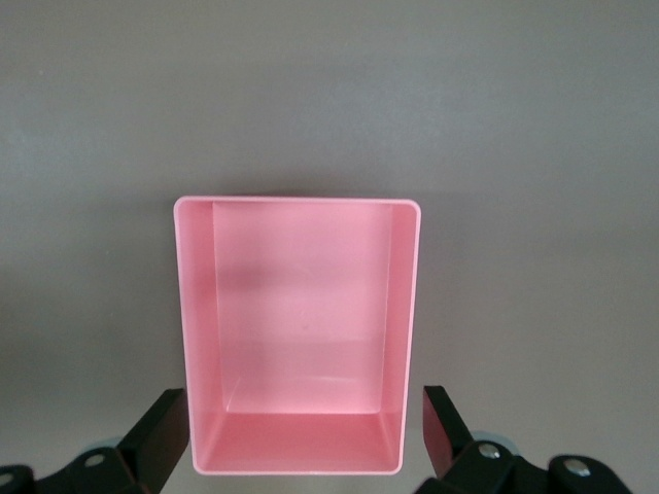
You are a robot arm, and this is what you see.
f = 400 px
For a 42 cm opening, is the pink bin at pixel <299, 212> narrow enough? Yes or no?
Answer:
Yes
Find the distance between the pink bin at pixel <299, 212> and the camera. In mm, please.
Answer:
486
